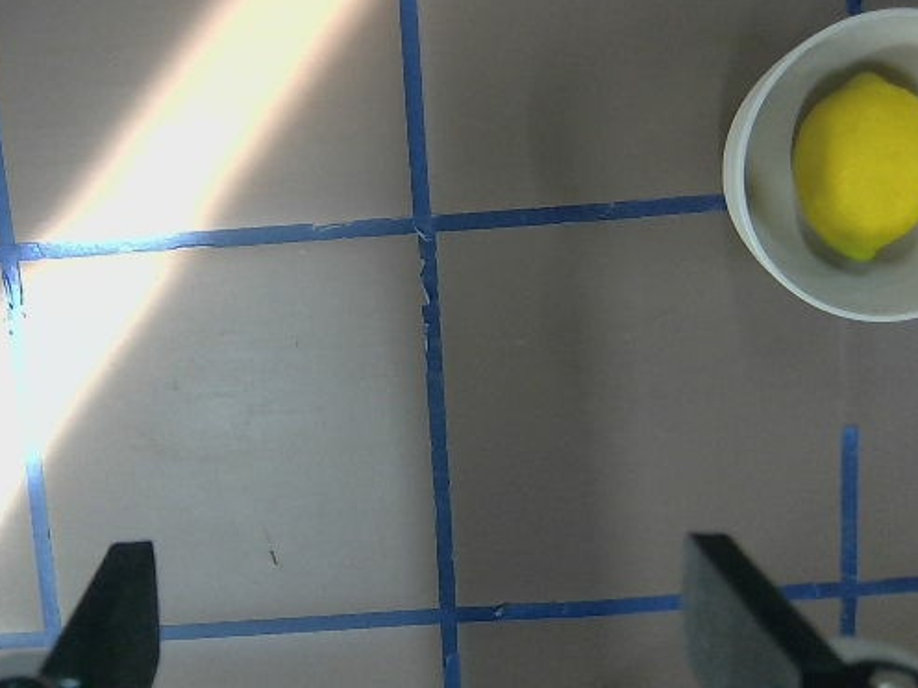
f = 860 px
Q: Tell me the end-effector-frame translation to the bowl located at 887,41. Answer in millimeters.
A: 260 millimeters to the right, 130 millimeters up, 294 millimeters forward
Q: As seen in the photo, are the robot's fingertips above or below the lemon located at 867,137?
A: below
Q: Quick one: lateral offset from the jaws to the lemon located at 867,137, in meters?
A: 0.244 meters to the right
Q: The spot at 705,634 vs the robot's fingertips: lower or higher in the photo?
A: lower
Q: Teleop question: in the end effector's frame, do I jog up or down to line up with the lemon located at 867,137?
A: up
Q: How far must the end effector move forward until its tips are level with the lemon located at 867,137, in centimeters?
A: roughly 27.9 centimeters
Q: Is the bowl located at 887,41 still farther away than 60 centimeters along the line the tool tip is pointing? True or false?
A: false
